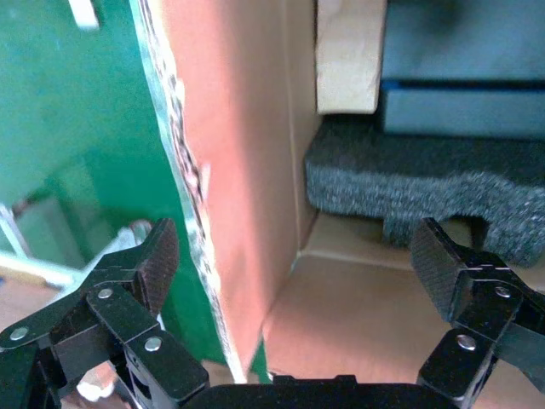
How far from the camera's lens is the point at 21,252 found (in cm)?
168.8

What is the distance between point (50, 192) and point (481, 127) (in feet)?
5.790

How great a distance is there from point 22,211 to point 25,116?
2.103ft

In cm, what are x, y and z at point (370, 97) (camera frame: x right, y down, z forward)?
(9.0, -9.8, 34.2)

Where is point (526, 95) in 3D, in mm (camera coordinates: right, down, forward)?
(204, -87, 300)

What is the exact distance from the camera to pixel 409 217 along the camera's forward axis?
0.310 m

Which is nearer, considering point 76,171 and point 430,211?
point 430,211

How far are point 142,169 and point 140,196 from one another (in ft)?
0.474

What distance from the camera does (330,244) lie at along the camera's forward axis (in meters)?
0.356

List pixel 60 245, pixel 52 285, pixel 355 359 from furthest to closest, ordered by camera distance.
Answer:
pixel 60 245 → pixel 52 285 → pixel 355 359

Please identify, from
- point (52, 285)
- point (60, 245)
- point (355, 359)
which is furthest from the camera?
point (60, 245)

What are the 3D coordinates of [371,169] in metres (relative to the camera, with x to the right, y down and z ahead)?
(0.082, -0.029, 0.309)

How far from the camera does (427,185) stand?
0.289m

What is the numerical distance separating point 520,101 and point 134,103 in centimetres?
112.1

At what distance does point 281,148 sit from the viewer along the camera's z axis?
273 mm

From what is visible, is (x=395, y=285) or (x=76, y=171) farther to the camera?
(x=76, y=171)

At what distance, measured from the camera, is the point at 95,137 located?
4.376ft

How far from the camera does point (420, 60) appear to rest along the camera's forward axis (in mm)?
329

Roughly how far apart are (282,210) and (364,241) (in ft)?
0.345

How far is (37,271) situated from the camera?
1184 millimetres

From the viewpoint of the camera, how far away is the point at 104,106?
1234 mm

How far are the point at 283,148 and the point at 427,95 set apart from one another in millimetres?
145

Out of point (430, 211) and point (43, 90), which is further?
point (43, 90)
